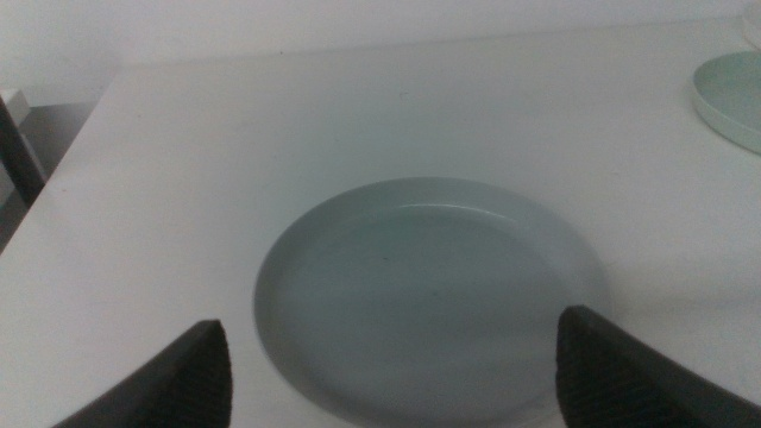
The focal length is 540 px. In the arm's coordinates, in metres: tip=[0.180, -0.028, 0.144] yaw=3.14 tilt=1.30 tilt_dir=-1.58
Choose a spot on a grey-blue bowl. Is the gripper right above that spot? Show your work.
Grey-blue bowl: pixel (416, 285)
Going straight down, the gripper lands: below the image
Gap right in the image ≈ 0.019 m
Gap up in the image ≈ 0.149 m
Image right, in the arm's axes = (cos(yaw), sin(yaw)) = (cos(3.14), sin(3.14)) = (-1.000, 0.002)
Image up, in the arm's axes = (-sin(yaw), cos(yaw)) = (-0.002, -1.000)
Move = gap right × image right + gap up × image up = 0.019 × (-1.000, 0.002) + 0.149 × (-0.002, -1.000) = (-0.019, -0.149) m
New position = tip + move = (0.180, -0.028) + (-0.019, -0.149) = (0.161, -0.177) m
Length of the move = √((-0.019)² + (-0.149)²) = 0.150 m
Lined up (within 0.02 m)? 0.150 ≥ 0.02, so no
